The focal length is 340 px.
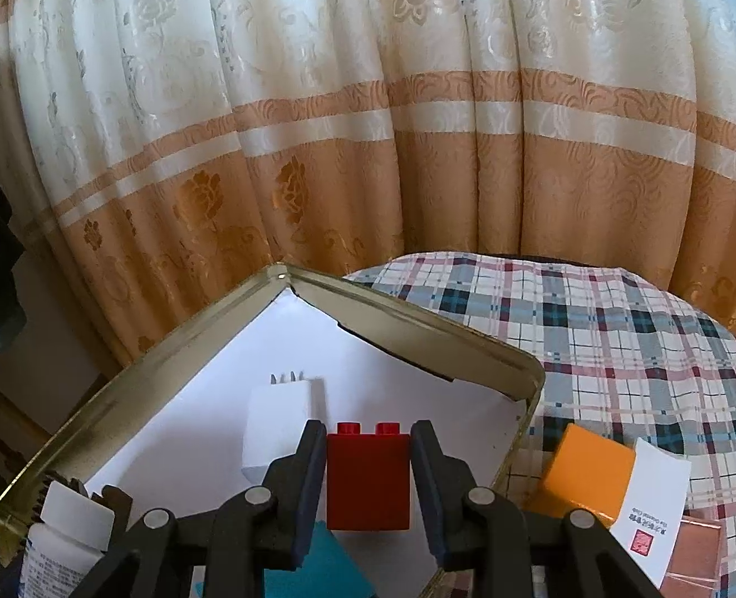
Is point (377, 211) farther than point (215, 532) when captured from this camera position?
Yes

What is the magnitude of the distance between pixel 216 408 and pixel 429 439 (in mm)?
149

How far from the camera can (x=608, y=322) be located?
0.220m

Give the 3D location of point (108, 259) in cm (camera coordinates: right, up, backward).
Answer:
(-60.5, 11.5, -63.3)

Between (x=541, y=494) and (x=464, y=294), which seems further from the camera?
(x=464, y=294)

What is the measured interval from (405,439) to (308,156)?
0.396 m

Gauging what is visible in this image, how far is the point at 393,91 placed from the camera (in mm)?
321

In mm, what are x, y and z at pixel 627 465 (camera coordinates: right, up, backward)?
(116, -69, -105)

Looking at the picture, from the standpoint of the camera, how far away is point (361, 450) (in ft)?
0.365

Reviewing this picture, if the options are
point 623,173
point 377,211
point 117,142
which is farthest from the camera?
point 117,142

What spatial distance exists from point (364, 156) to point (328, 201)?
0.358 ft

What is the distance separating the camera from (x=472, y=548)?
0.057 metres

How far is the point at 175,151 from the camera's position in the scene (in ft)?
1.369

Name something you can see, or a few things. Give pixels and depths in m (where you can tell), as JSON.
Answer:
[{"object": "orange box", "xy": [585, 471], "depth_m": 0.110}, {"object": "white card", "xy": [652, 515]}, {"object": "copper-coloured box", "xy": [691, 560]}, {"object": "plaid cloth", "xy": [641, 348], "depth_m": 0.194}, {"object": "red toy brick", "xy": [369, 485], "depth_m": 0.108}]

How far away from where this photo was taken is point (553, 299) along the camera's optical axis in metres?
0.251

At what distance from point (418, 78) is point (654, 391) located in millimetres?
341

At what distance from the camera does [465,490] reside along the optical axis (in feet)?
0.248

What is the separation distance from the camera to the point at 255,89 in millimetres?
315
